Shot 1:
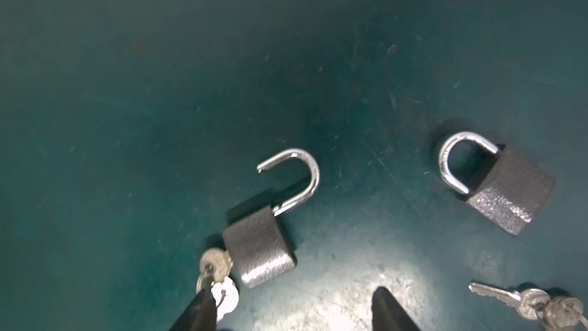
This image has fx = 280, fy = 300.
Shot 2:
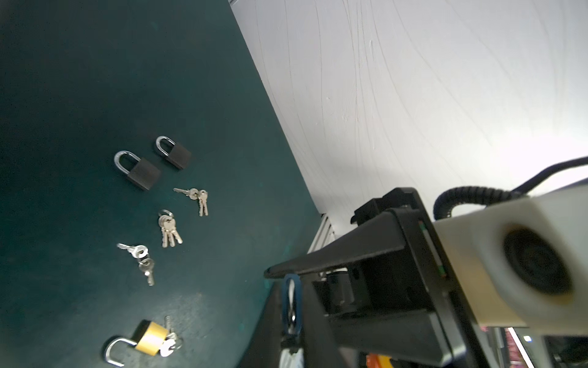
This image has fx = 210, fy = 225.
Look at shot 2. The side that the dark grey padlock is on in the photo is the left.
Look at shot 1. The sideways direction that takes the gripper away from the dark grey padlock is left.
